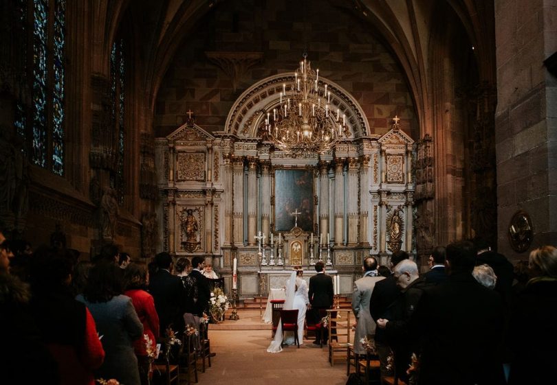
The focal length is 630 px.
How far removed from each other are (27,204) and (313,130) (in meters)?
8.25

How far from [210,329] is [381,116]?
32.5 ft

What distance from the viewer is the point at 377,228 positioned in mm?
20875

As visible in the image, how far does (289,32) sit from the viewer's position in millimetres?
21625

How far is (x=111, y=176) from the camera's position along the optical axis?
15.6 metres

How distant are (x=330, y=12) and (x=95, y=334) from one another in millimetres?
19632

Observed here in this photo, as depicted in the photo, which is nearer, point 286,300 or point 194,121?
point 286,300

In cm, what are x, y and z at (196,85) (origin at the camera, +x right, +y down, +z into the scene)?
(-280, -365, 2133)

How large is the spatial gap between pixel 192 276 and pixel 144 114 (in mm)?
11319

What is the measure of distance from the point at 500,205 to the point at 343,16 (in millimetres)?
15179

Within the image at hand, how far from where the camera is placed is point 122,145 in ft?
62.9

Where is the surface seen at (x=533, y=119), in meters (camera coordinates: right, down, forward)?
(3.00, -0.86, 7.39)

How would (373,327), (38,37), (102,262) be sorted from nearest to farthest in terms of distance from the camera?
(102,262) < (373,327) < (38,37)

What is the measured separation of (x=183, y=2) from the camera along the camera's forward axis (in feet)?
65.1

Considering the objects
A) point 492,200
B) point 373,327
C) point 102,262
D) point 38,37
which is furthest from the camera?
point 492,200

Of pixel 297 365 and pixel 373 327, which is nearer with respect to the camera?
pixel 373 327

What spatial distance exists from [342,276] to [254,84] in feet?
22.8

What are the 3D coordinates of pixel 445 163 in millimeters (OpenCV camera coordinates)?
(5145, -891, 19328)

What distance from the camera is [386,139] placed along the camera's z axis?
20984mm

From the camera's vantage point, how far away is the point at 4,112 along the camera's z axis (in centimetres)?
870

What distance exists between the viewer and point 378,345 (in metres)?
7.16

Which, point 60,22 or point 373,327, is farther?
point 60,22

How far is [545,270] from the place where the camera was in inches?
147
